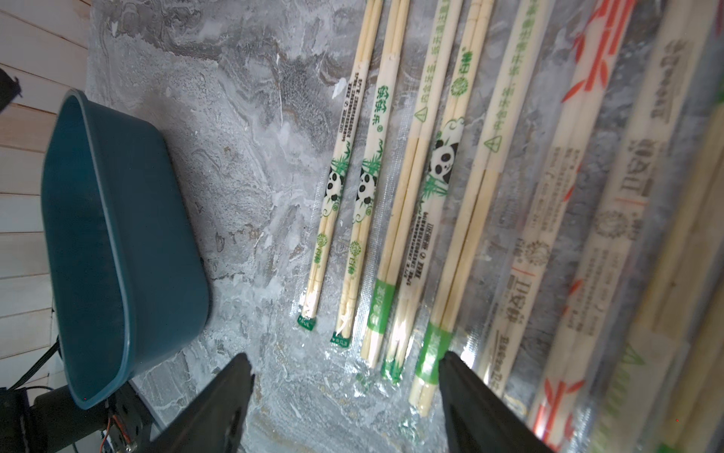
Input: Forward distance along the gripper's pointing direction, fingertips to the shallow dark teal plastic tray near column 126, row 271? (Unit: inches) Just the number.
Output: 3
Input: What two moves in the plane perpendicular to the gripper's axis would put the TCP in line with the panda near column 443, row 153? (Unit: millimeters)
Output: 45 to the right; 61 up
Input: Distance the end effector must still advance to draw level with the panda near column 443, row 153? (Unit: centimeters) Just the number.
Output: 6
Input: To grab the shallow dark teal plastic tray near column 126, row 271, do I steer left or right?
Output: left
